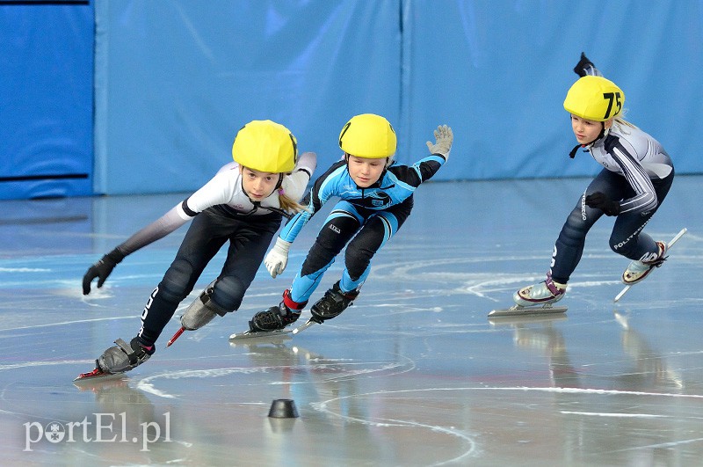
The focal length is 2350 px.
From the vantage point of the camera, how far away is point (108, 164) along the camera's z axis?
2470 centimetres

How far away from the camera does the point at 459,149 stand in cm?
2861

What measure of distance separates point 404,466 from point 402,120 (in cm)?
2061

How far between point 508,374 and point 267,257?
1.80 meters

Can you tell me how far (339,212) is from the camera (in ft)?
39.7

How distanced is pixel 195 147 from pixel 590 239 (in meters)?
7.52

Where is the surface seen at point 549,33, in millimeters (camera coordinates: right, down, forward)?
(2421, -2437, 28750)

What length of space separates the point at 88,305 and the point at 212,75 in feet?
40.5

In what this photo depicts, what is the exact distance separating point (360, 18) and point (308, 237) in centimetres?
809

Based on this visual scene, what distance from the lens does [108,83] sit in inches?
951

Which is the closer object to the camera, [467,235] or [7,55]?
[467,235]

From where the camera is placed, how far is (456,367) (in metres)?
10.3

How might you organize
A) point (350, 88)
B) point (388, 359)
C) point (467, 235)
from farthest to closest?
1. point (350, 88)
2. point (467, 235)
3. point (388, 359)

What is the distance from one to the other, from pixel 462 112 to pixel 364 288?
14000 millimetres

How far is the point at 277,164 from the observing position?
9.91 m

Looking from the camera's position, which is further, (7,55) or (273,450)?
(7,55)

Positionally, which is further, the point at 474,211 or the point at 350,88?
the point at 350,88

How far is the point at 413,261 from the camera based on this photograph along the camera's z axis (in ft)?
54.8

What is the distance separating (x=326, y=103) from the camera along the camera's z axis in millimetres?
26656

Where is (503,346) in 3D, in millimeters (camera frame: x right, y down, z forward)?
(727, 541, 11227)

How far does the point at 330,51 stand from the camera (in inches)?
1044

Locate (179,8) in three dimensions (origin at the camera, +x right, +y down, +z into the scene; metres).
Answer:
(-1.80, -2.36, 24.72)

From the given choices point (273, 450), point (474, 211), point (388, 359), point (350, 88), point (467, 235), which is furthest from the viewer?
point (350, 88)
